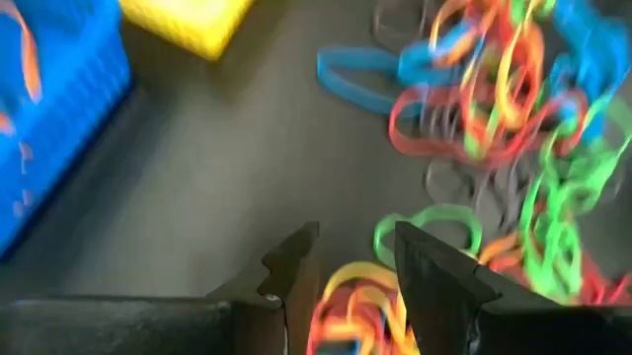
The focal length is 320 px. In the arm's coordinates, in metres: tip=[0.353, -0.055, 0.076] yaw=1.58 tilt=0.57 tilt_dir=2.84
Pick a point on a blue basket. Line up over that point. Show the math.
Blue basket: at (84, 67)
Spot straight below the gripper: (309, 239)
Gap right in the image ≈ -0.108 m
Gap up in the image ≈ 0.073 m
Image right, in the arm's axes = (cos(yaw), sin(yaw)) = (cos(1.58), sin(1.58)) = (-0.009, 1.000)
Image up, in the arm's axes = (-sin(yaw), cos(yaw)) = (-1.000, -0.009)
Move = gap right × image right + gap up × image up = -0.108 × (-0.009, 1.000) + 0.073 × (-1.000, -0.009) = (-0.072, -0.109) m
New position = tip + move = (0.353, -0.055) + (-0.072, -0.109) = (0.281, -0.164) m
Distance to move = √((-0.072)² + (-0.109)²) = 0.131 m
Lined up before the move (within 0.02 m)? 0.131 ≥ 0.02, so no
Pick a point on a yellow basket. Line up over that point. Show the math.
Yellow basket: at (196, 23)
Spot straight below the gripper: (309, 239)
Gap right in the image ≈ -0.069 m
Gap up in the image ≈ 0.120 m
Image right, in the arm's axes = (cos(yaw), sin(yaw)) = (cos(1.58), sin(1.58)) = (-0.009, 1.000)
Image up, in the arm's axes = (-sin(yaw), cos(yaw)) = (-1.000, -0.009)
Move = gap right × image right + gap up × image up = -0.069 × (-0.009, 1.000) + 0.120 × (-1.000, -0.009) = (-0.119, -0.070) m
New position = tip + move = (0.353, -0.055) + (-0.119, -0.070) = (0.234, -0.125) m
Distance to move = √((-0.119)² + (-0.070)²) = 0.138 m
Lined up before the move (within 0.02 m)? 0.138 ≥ 0.02, so no
